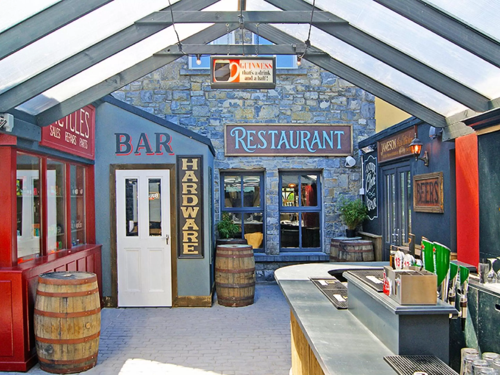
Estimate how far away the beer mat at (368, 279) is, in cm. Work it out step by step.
Edges: (346, 271), (383, 272)
Actual span ≈ 25.1 cm
Span in pixels = √((383 - 346)² + (272 - 271)²) = 37 px
Focal length ≈ 450 px
Distance from the camera = focal length × actual span / span in pixels = 450 × 25.1 / 37 = 305.3 cm
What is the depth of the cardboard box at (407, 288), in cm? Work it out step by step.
Edges: (383, 280), (437, 280)
Actual span ≈ 26.9 cm
Span in pixels = 437 - 383 = 54 px
Distance from the camera = focal length × actual span / span in pixels = 450 × 26.9 / 54 = 224.2 cm
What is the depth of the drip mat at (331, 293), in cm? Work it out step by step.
Edges: (317, 277), (346, 309)
Actual span ≈ 35.6 cm
Span in pixels = √((346 - 317)² + (309 - 277)²) = 43 px
Distance from the camera = focal length × actual span / span in pixels = 450 × 35.6 / 43 = 372.6 cm
